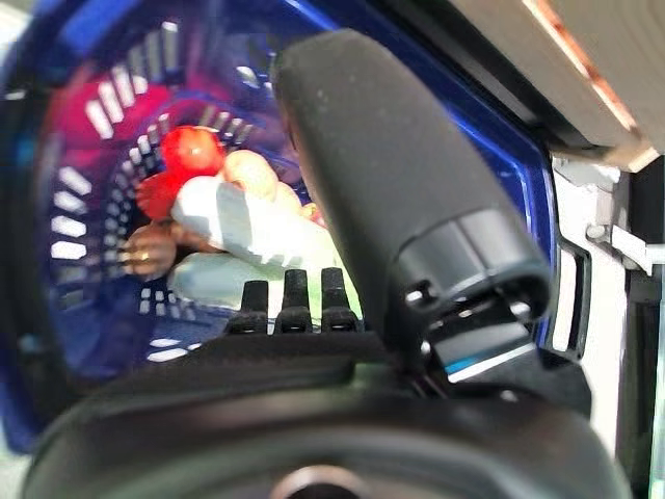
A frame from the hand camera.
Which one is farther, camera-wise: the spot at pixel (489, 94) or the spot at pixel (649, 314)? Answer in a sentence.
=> The spot at pixel (649, 314) is further away.
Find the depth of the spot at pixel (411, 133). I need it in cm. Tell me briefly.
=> Estimated at 6 cm.
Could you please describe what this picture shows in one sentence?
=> A black robotic gripper is seen from above, reaching over a blue slotted basket that holds red, orange, brown and pale, elongated items that look like produce.
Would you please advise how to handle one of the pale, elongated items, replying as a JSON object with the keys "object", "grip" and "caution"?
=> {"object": "pale elongated item", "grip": "close gently around the middle, across its narrow side", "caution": "lift slowly and avoid squeezing hard or knocking the items beside it"}
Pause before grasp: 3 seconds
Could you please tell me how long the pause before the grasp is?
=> The pause before the grasp is 3 seconds.
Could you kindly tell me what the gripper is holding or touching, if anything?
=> The gripper does not appear to be holding anything, though it's hard to tell whether it is touching any of the items.
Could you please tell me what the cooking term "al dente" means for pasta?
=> Cooked but still firm to the bite
